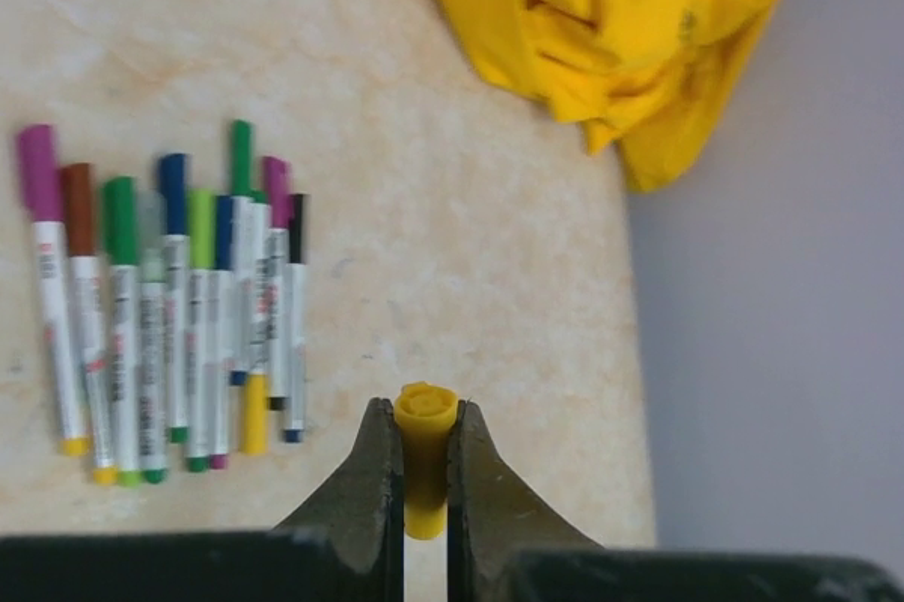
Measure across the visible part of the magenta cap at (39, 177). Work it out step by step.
Real size ≈ 4.0 cm
Edge pixels: (33, 125), (44, 221)
Size in pixels = √((44 − 33)² + (221 − 125)²) = 97 px
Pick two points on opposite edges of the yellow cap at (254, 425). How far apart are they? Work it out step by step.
Real size ≈ 4.1 cm
Edge pixels: (254, 375), (254, 455)
Size in pixels = 455 − 375 = 80 px
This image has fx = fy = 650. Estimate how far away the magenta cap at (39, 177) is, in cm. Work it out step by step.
Depth = focal length × real size / size in pixels = 650 × 4.0 / 97 = 26.8 cm
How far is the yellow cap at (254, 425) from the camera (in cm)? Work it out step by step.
Depth = focal length × real size / size in pixels = 650 × 4.1 / 80 = 33.3 cm
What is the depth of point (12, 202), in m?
0.270
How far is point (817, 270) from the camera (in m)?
0.655
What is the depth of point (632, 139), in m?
0.696
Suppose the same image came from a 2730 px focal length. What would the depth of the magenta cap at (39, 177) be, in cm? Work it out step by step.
Depth = focal length × real size / size in pixels = 2730 × 4.0 / 97 = 112.6 cm
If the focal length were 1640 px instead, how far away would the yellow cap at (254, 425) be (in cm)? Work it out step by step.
Depth = focal length × real size / size in pixels = 1640 × 4.1 / 80 = 84.0 cm
